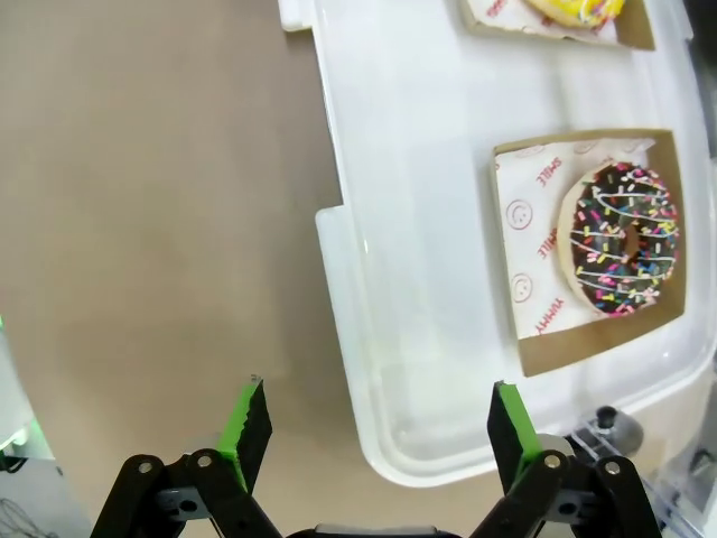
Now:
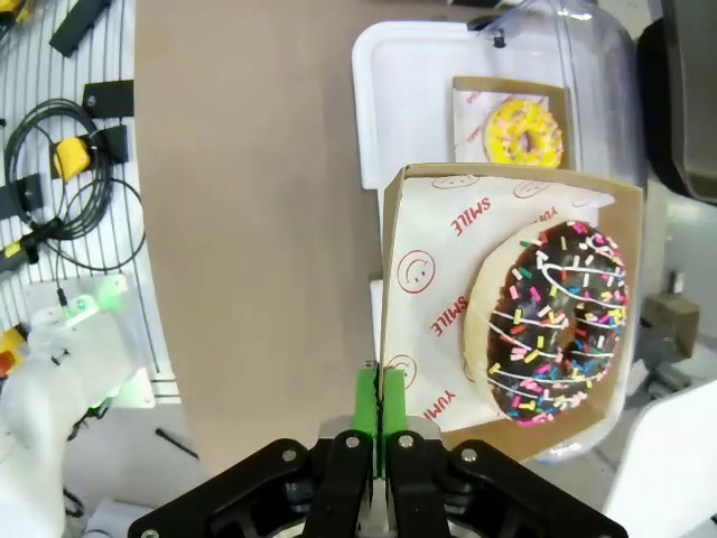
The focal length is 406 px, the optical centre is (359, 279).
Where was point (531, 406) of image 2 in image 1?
moved
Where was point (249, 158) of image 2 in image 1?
[102, 37]
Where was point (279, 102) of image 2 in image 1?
out of view
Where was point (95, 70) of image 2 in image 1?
out of view
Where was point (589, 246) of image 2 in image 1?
moved
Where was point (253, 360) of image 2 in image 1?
[133, 391]
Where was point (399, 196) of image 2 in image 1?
moved
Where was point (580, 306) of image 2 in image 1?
moved
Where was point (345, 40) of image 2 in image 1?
out of view
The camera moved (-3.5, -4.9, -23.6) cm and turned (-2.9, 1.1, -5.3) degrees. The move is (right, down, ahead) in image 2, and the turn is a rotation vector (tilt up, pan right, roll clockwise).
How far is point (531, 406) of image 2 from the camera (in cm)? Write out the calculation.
Match in image 1: it moved, so can't triangulate
Estimated depth ≈ 16.2 cm
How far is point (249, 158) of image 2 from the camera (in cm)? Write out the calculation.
Match in image 1: (102, 37)
Lens distortion: too large to triangulate
Estimated depth ≈ 41.5 cm
